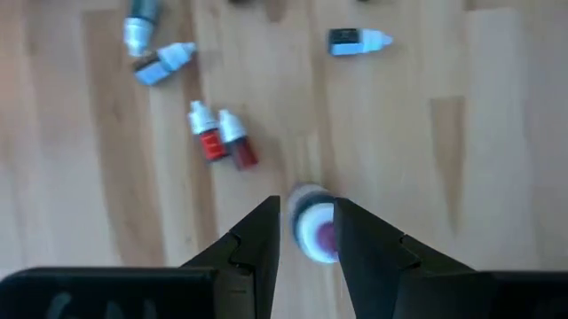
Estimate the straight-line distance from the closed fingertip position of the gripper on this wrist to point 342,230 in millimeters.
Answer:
16

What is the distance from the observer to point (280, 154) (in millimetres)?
238

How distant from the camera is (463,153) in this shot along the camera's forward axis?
0.796ft

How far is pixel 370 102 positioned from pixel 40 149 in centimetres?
27.3

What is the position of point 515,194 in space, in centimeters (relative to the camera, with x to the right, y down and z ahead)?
(19.7, 2.8, 24.5)

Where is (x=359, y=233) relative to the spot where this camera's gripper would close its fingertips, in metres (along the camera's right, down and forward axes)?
(0.011, 0.001, -0.028)

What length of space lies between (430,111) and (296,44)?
125mm

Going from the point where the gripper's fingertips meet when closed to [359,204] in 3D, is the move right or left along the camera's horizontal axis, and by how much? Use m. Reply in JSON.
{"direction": "right", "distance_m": 0.052}

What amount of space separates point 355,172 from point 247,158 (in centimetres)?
9.1

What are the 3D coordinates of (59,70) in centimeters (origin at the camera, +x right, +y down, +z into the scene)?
(-18.3, -7.4, 23.0)

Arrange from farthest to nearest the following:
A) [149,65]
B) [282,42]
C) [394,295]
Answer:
[282,42]
[149,65]
[394,295]

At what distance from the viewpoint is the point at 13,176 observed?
0.23 meters

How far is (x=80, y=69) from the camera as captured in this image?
0.23m

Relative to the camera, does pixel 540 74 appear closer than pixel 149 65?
No

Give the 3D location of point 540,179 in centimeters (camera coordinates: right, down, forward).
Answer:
(22.0, 1.5, 24.5)

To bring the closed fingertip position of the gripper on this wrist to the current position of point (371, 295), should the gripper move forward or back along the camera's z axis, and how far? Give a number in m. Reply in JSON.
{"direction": "back", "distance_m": 0.034}

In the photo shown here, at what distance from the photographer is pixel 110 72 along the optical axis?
0.23 meters

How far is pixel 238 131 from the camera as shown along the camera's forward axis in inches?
8.74

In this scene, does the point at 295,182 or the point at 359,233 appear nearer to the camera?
the point at 359,233

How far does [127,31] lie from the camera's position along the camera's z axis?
21.9cm

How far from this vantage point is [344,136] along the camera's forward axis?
23.9 centimetres

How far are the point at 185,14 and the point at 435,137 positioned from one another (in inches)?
9.11

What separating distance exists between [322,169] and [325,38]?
0.11 metres

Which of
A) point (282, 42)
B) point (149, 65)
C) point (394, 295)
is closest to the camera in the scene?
point (394, 295)

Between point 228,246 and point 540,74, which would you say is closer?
point 228,246

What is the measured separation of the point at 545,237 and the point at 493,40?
0.18m

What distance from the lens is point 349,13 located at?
0.24 m
